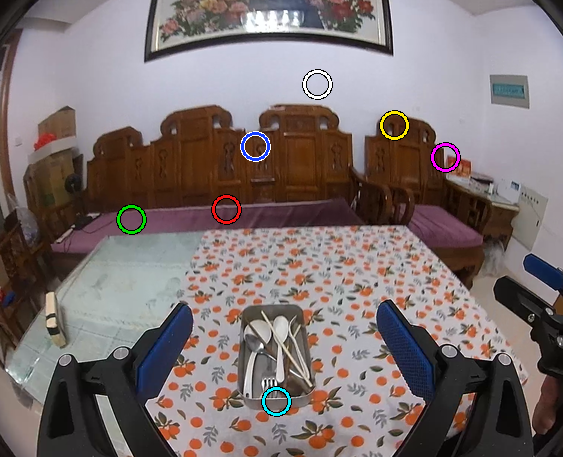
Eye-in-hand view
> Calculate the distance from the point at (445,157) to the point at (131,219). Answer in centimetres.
236 centimeters
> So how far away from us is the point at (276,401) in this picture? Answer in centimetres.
27 centimeters
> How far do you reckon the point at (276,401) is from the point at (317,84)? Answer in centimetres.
163 centimeters
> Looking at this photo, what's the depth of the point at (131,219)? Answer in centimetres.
129 centimeters
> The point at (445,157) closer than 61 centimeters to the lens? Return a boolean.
false
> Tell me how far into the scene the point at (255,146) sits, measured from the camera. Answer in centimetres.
142 centimeters
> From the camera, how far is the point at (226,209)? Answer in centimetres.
138 centimeters
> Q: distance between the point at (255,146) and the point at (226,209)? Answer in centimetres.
45 centimeters
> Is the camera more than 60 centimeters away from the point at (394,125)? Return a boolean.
true
